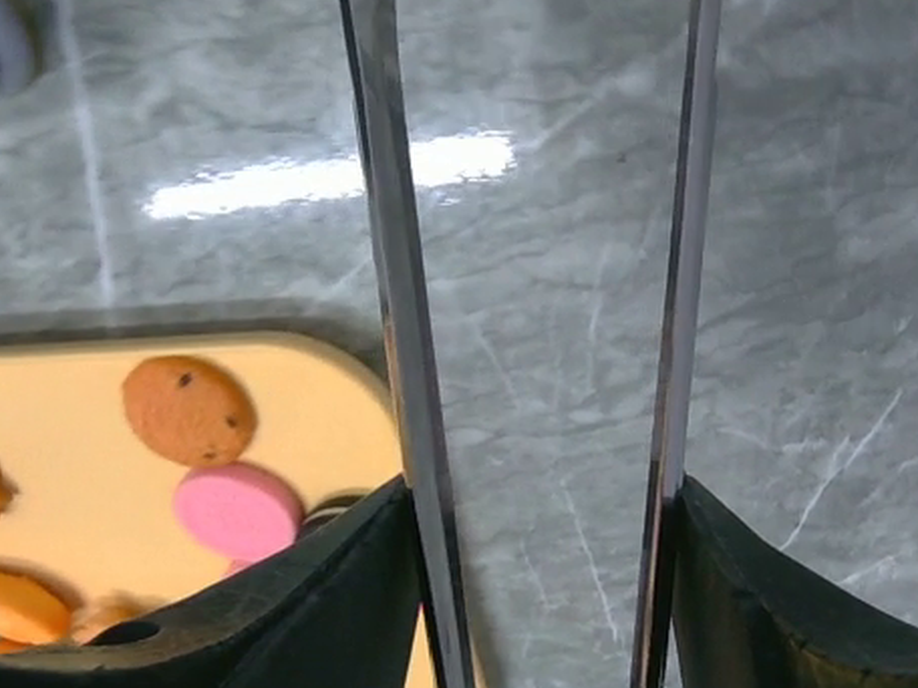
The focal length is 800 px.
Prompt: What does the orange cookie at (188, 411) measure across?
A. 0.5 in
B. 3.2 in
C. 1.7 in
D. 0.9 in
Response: C.

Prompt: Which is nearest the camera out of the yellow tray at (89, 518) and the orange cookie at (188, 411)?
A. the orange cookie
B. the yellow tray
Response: A.

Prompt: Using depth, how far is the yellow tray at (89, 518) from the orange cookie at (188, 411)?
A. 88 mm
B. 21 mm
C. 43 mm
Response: A.

